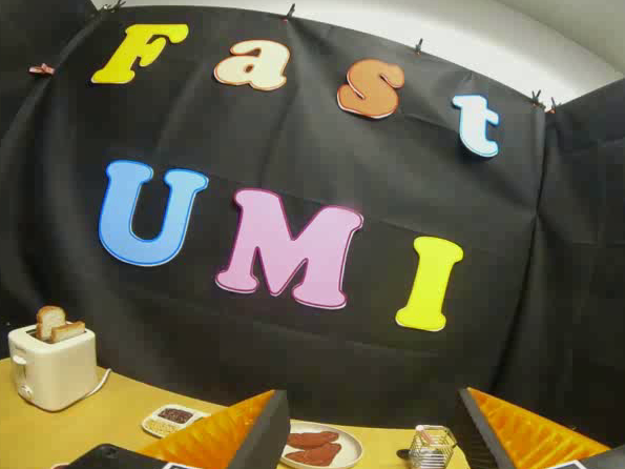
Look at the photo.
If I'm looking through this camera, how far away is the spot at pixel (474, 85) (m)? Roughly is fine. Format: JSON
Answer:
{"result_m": 1.04}
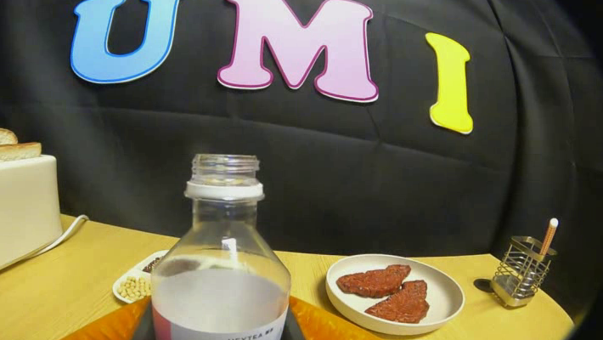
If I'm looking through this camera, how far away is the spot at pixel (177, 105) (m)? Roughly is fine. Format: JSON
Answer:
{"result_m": 0.52}
